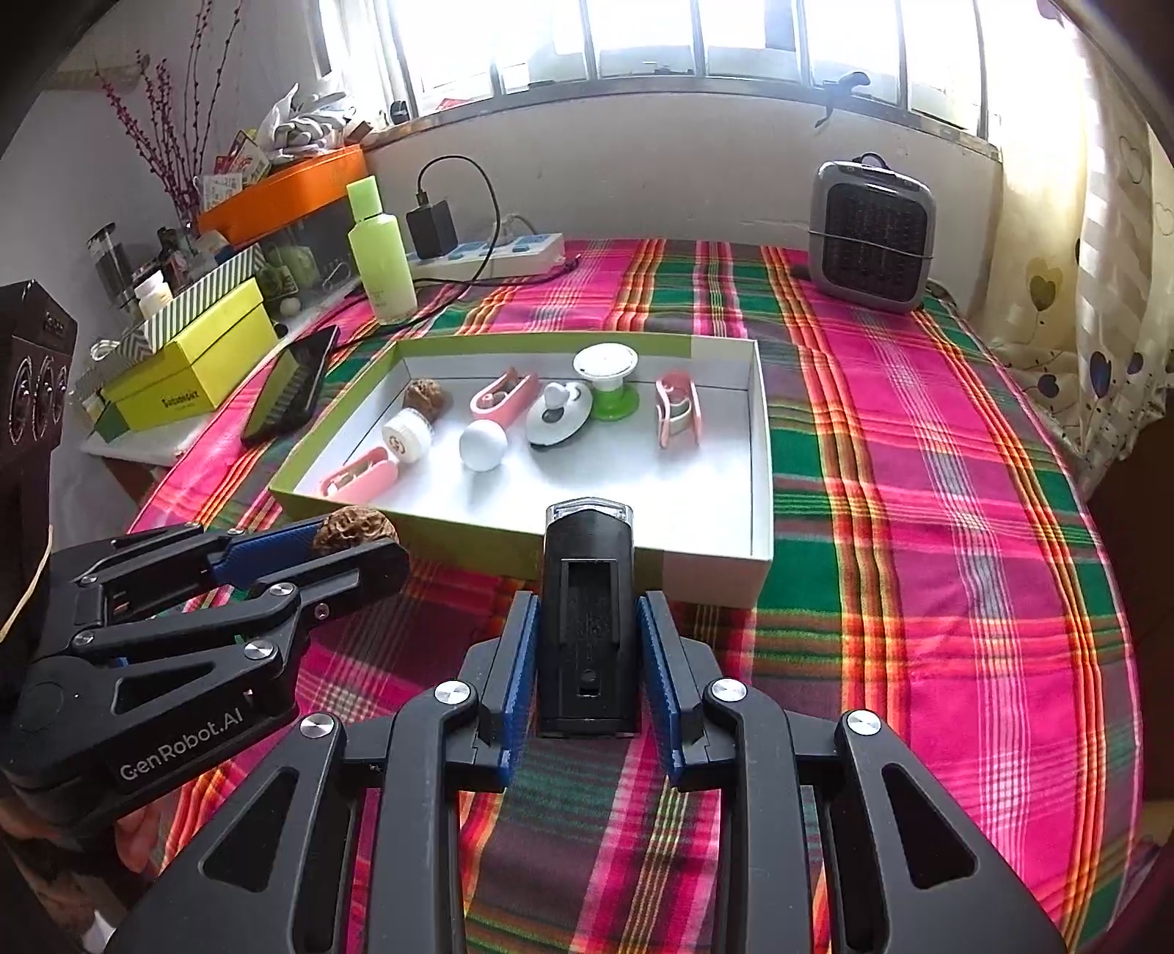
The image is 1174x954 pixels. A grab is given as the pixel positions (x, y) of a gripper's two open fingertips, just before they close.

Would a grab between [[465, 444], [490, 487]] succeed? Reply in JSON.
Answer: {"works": true}

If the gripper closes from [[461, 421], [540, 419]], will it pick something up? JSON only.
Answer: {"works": false, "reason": "misses"}

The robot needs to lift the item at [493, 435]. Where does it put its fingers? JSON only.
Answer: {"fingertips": [[445, 462], [533, 456]]}

